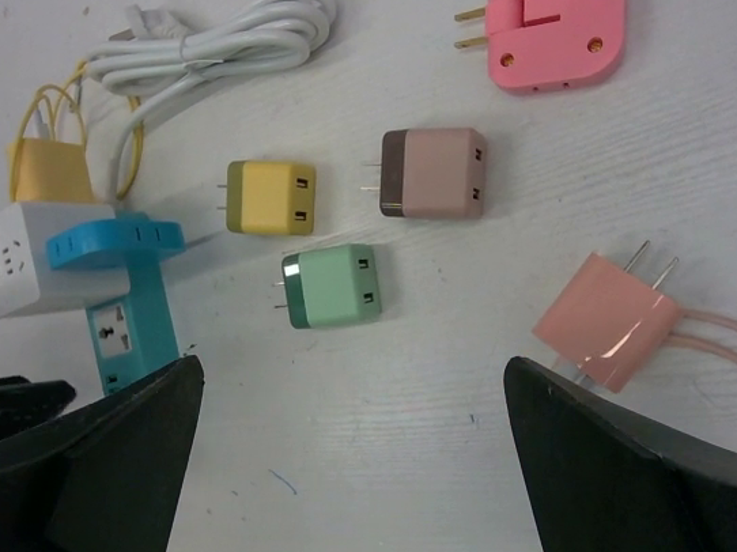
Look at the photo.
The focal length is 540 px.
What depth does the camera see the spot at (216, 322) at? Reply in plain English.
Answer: The spot at (216, 322) sits about 35.0 cm away.
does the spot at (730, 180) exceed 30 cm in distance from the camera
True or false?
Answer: False.
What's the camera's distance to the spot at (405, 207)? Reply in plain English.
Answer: Depth: 25.6 cm.
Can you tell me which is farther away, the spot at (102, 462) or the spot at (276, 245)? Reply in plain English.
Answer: The spot at (276, 245) sits farther back.
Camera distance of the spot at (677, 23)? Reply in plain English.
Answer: Depth: 22.5 cm.
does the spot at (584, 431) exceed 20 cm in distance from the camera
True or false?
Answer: False.
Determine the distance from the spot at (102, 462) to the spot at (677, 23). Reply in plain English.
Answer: Close to 25.8 cm.
